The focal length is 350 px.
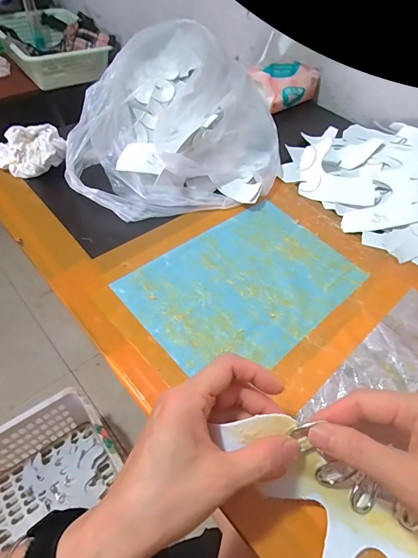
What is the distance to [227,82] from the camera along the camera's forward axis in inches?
21.72

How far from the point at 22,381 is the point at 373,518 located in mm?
1058

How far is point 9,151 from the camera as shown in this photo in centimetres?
48.0

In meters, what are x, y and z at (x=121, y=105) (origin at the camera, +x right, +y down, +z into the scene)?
(-0.116, -0.229, 0.468)

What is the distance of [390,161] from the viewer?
503 mm

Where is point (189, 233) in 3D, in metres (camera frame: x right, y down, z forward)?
(-0.024, -0.056, 0.437)

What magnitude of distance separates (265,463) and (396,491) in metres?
0.071

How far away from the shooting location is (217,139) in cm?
48.0

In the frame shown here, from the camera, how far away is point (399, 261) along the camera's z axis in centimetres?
43.1

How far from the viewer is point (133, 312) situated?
359 millimetres

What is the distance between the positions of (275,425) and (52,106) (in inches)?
60.17

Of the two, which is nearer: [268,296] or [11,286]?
[268,296]

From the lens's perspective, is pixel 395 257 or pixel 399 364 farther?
pixel 395 257

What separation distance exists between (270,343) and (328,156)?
1.119 ft

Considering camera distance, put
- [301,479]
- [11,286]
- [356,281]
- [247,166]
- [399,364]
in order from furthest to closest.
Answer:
1. [11,286]
2. [247,166]
3. [356,281]
4. [399,364]
5. [301,479]

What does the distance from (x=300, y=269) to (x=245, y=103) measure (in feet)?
0.976

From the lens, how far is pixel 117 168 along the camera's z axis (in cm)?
45.5

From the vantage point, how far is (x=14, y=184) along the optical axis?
475 millimetres

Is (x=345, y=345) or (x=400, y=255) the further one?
(x=400, y=255)

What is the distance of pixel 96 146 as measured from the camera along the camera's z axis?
457 mm

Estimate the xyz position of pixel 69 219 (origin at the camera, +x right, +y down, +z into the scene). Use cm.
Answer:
(-17.3, -7.3, 43.9)

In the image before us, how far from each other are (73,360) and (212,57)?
93.2 cm

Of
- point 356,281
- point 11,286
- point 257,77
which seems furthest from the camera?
point 11,286
